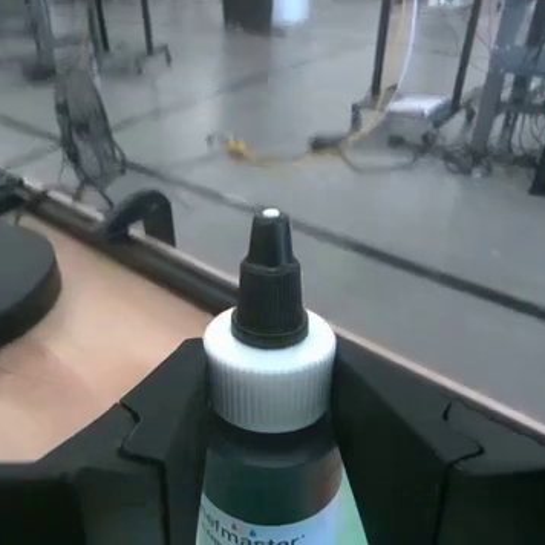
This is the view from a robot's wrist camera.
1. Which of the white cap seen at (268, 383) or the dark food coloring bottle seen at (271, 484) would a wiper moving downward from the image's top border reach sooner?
The white cap.
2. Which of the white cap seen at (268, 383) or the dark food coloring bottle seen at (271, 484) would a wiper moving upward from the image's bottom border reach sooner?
The dark food coloring bottle.
